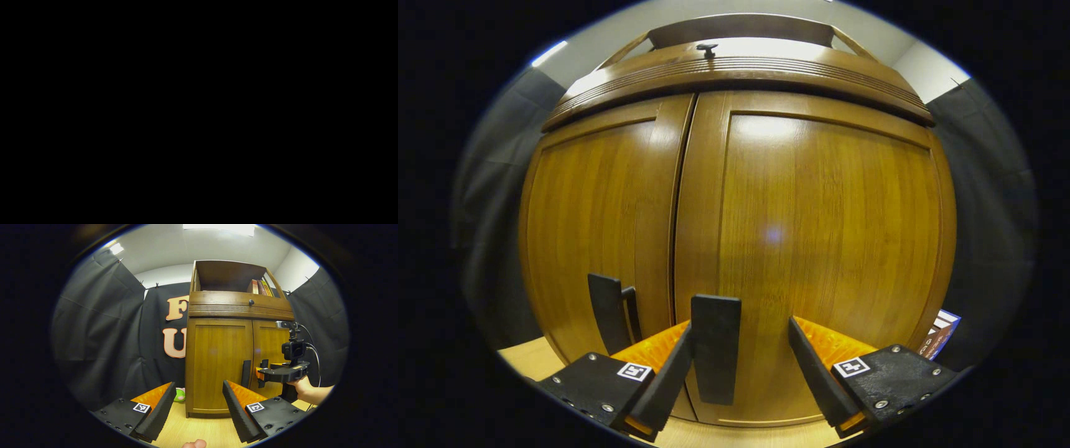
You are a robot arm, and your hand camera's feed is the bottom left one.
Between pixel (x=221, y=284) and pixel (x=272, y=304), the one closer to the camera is pixel (x=272, y=304).
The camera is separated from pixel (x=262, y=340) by 0.38 m.
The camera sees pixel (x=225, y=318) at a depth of 0.41 m.
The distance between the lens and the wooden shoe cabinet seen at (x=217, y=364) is 0.39 m.
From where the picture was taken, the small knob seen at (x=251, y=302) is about 0.38 m away.
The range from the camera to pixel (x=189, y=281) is 1.04 m.
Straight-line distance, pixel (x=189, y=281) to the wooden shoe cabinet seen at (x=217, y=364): 1.12 m.
